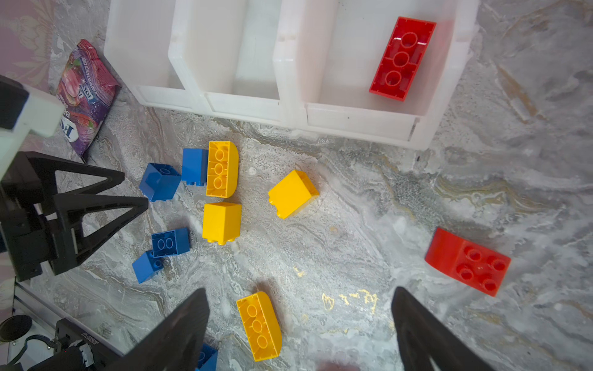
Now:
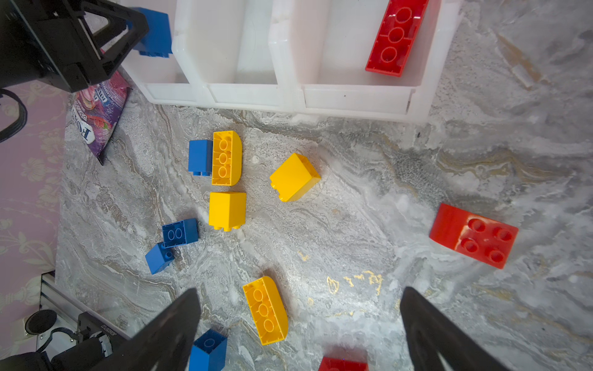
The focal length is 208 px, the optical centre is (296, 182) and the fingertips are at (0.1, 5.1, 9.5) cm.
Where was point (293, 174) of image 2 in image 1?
[293, 192]
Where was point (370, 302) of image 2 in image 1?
[365, 321]
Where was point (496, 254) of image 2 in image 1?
[489, 283]
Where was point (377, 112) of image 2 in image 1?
[380, 136]
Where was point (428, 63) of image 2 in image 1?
[435, 95]
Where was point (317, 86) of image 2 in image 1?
[321, 106]
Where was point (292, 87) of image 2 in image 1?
[295, 104]
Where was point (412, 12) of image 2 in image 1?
[417, 38]
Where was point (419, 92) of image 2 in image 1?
[424, 122]
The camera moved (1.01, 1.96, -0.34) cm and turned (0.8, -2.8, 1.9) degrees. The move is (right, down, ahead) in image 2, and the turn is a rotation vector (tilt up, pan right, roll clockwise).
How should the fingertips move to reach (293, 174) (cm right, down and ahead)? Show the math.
Match in image 1: (293, 192)
Lens distortion: small, but non-square pixels can throw off triangulation
Depth by eye ≈ 21.5 cm
Right of the camera = (x − centre x) × depth ÷ focal length = (293 − 296) × 21.5 ÷ 208 = -0.3 cm
Down from the camera = (y − centre y) × depth ÷ focal length = (174 − 182) × 21.5 ÷ 208 = -0.8 cm
Offset = (right, down, depth) − fingertips = (-0.3, -0.8, 21.5) − (0.1, 5.1, 9.5) = (-0.4, -5.9, 12.0) cm
Would closing now pinch that exact spot? no
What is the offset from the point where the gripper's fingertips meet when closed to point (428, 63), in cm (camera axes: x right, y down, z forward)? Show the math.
Match in image 1: (435, 95)
Lens distortion: small, but non-square pixels can throw off triangulation
Depth by eye ≈ 14.1 cm
Right of the camera ≈ 9.0 cm
Down from the camera ≈ -7.5 cm
Offset = (right, down, depth) − fingertips = (9.0, -7.5, 14.1) − (0.1, 5.1, 9.5) = (8.9, -12.6, 4.6) cm
Would closing now pinch that exact spot? no
